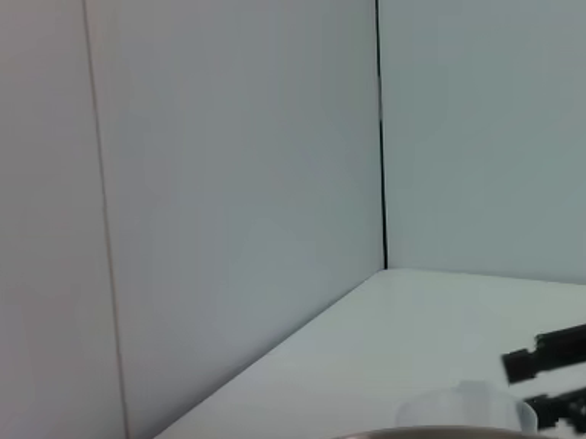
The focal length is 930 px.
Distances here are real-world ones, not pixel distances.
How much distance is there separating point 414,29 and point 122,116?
0.398m

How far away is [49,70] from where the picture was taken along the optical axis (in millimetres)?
542

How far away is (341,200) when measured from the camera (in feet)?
2.895

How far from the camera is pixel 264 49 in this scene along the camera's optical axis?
73.9 cm

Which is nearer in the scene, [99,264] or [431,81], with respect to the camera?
[99,264]

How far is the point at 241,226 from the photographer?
732 mm

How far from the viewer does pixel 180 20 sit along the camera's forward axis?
643 millimetres

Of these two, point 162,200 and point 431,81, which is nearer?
point 162,200

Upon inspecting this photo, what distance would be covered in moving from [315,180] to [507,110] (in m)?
0.204

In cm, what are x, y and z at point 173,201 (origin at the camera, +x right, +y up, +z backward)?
(-8.3, 1.2, -65.3)

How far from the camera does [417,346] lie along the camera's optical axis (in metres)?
0.761

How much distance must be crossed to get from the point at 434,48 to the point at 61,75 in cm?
44.9

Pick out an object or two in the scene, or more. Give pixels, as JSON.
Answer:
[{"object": "clear grain cup", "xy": [467, 406]}]

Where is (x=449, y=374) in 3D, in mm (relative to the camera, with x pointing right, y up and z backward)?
(119, -118, -706)

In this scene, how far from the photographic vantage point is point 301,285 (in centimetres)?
82.5

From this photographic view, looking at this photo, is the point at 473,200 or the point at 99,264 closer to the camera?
the point at 99,264

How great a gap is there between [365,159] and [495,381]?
0.308 m

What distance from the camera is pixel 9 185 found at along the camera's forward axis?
525mm
